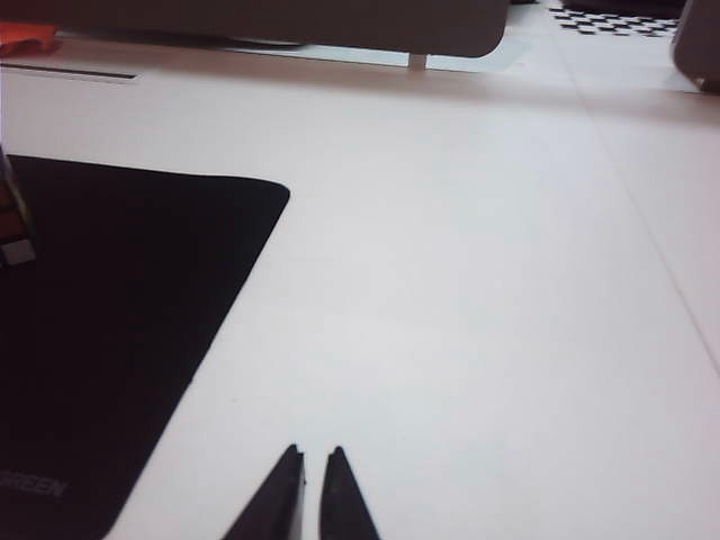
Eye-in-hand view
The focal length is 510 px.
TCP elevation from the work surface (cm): 11.6
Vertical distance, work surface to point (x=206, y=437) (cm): 0.0
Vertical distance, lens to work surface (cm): 20.4
